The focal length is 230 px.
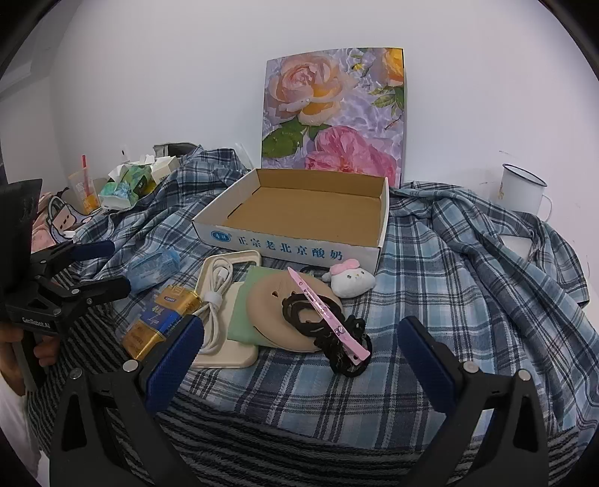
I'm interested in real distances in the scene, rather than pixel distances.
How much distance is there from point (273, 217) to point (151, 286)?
20.0 centimetres

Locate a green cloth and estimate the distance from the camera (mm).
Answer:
[242, 315], 177 mm

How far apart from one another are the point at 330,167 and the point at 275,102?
7.64 inches

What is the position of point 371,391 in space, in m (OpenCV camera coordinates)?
(0.052, 0.100, 0.135)

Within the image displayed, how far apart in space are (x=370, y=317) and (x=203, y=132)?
68.0 centimetres

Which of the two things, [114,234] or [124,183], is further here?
[124,183]

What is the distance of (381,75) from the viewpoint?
30.9 cm

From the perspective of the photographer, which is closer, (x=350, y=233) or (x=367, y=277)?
(x=367, y=277)

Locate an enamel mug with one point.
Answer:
[522,193]

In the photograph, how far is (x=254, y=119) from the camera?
1.702ft

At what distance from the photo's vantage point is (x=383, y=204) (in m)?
0.303

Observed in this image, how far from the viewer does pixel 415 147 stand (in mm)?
417

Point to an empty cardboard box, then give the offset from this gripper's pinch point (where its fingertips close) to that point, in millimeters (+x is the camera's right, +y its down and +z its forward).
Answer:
(292, 245), offset (-8, -41, 115)

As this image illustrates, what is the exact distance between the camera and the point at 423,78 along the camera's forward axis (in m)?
0.319

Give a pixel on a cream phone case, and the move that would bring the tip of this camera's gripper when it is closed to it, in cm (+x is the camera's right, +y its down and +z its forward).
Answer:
(228,358), offset (-5.8, 5.1, 3.7)

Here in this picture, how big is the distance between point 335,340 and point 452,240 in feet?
0.711

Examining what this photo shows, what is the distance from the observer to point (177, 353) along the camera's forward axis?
0.244ft

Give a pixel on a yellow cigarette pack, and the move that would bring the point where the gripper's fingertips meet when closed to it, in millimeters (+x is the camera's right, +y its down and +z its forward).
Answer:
(165, 315), offset (-121, 22, 46)

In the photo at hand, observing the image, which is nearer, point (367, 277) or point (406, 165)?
point (367, 277)

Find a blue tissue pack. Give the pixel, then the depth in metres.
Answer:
[154,268], 0.244 metres

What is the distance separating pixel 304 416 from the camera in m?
0.126

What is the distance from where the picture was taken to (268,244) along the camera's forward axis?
256 mm

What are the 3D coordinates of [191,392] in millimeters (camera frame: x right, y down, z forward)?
(-85, 111, 140)
